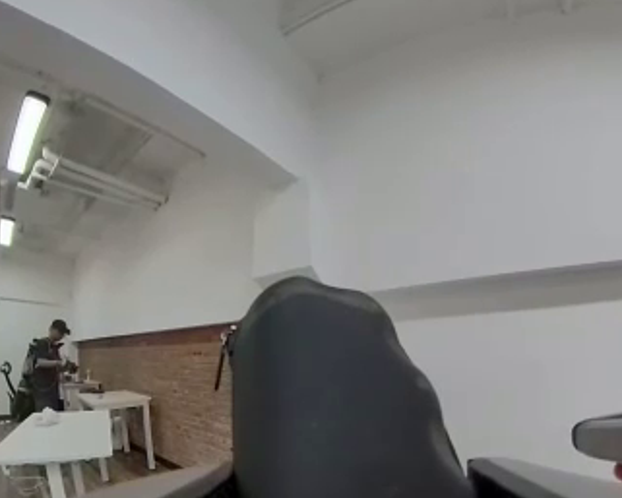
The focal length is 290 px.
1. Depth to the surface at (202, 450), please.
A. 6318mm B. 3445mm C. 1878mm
C. 1878mm
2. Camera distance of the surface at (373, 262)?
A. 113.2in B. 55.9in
B. 55.9in
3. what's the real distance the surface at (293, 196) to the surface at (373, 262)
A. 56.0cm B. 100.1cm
A. 56.0cm
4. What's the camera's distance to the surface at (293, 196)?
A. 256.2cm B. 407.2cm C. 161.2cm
C. 161.2cm
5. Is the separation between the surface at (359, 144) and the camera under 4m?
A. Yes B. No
A. Yes
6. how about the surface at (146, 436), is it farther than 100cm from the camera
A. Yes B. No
A. Yes
